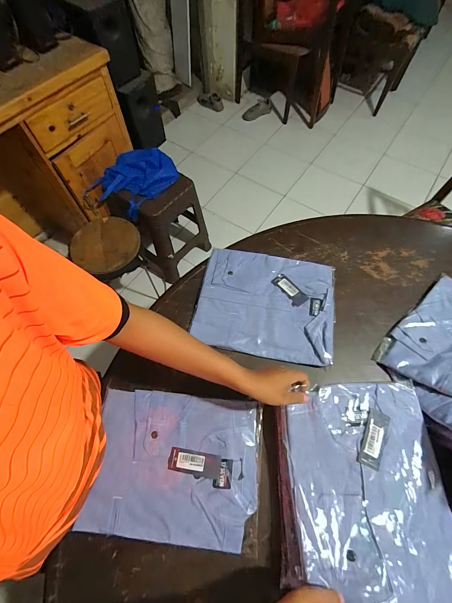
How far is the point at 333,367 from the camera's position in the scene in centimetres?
61.0

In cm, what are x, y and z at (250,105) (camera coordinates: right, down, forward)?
(19.3, -152.5, 211.1)

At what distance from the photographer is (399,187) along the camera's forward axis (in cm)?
207.9

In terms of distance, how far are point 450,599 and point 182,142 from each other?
2550 millimetres

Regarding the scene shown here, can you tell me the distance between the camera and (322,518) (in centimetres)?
44.3

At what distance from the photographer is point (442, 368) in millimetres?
555

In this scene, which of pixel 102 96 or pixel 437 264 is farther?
pixel 102 96

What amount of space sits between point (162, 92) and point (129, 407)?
92.82 inches

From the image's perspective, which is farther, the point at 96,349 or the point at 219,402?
the point at 96,349

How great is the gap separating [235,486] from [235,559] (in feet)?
0.353

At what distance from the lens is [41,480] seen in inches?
11.36

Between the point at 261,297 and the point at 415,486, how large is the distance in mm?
453

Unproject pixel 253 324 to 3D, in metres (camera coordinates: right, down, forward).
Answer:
(0.064, 0.054, 0.643)

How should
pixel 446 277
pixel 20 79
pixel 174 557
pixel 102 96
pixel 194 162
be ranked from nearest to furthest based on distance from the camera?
pixel 174 557 → pixel 446 277 → pixel 20 79 → pixel 102 96 → pixel 194 162

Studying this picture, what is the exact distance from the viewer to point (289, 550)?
0.451 meters

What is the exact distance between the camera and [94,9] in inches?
37.52

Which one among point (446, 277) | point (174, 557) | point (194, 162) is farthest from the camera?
point (194, 162)

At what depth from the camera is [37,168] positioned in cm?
114.3

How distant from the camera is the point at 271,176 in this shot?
6.228 ft

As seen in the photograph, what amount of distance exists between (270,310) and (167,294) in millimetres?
261

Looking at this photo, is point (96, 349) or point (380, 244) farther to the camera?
point (96, 349)

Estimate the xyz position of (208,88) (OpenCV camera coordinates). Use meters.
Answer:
(-0.145, -1.740, 2.210)

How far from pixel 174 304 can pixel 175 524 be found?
0.437 metres
